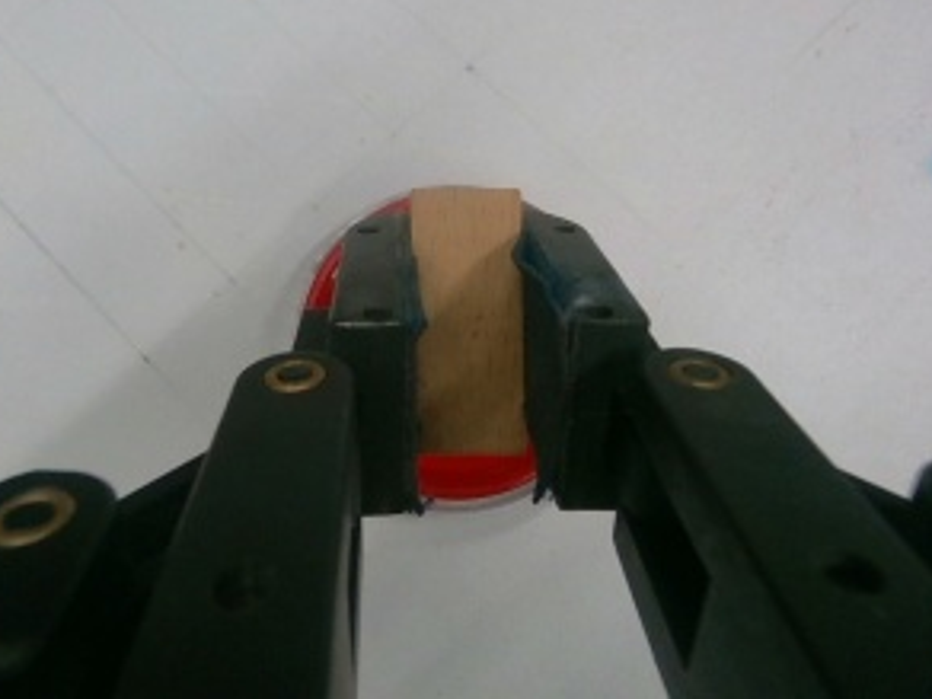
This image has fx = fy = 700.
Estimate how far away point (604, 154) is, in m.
0.193
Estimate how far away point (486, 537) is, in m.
0.174
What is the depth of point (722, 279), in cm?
18.7
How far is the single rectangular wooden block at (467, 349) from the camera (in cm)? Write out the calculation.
Physical span ≈ 3.9 cm
Edge pixels: (465, 189), (469, 450)
Apparent span = sqrt((469 - 465)^2 + (450 - 189)^2) = 261 px
Distance from the camera = focal length * physical span / apparent span = 700 * 3.9 / 261 = 10.5 cm
